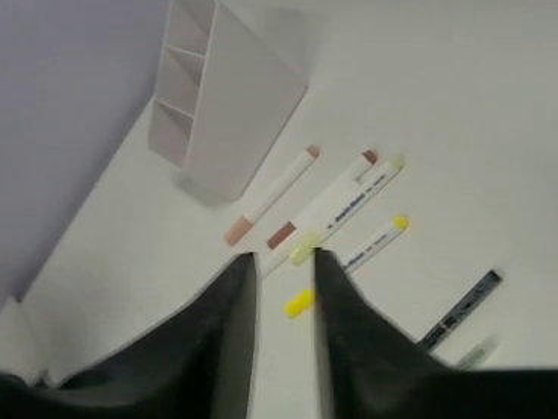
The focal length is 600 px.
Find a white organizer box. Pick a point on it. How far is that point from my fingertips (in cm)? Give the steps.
Where the fingertips would meet: pixel (285, 262), depth ≈ 14.9 cm
White organizer box: pixel (228, 96), depth ≈ 54.6 cm
Forward = object depth - fingertip depth = 54.6 - 14.9 = 39.7 cm
Right of the fingertips ≈ -6.6 cm
Down from the fingertips ≈ -10.0 cm
Straight-line distance = sqrt(forward^2 + right^2 + down^2) = sqrt(39.7^2 + (-6.6)^2 + (-10.0)^2) = 41.5 cm
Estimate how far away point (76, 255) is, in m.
0.756
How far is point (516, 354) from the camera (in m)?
0.355
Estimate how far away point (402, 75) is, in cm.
52.5
